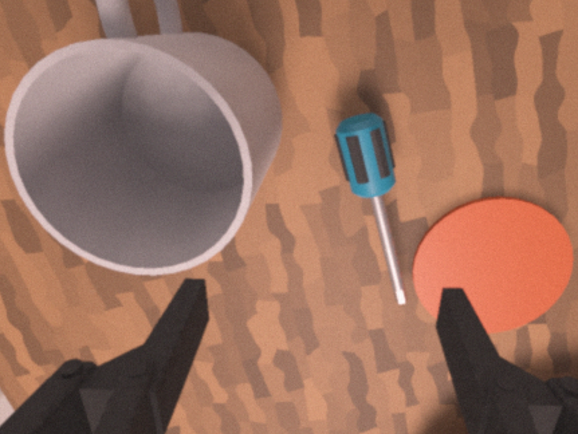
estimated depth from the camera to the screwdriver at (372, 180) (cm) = 21.0
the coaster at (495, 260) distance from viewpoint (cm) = 24.5
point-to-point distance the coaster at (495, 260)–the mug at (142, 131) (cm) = 21.5
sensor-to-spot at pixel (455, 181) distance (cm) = 23.1
